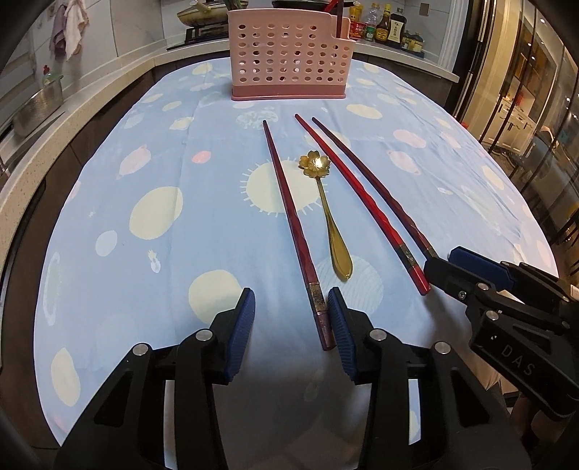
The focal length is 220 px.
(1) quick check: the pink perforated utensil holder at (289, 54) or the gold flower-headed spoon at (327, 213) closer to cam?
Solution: gold flower-headed spoon
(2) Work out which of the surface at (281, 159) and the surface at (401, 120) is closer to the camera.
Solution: surface at (281, 159)
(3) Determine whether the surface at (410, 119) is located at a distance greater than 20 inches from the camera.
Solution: no
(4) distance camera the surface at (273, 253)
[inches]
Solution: 5.6
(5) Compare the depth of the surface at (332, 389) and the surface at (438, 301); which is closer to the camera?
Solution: surface at (332, 389)
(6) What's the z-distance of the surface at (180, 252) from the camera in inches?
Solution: 5.4
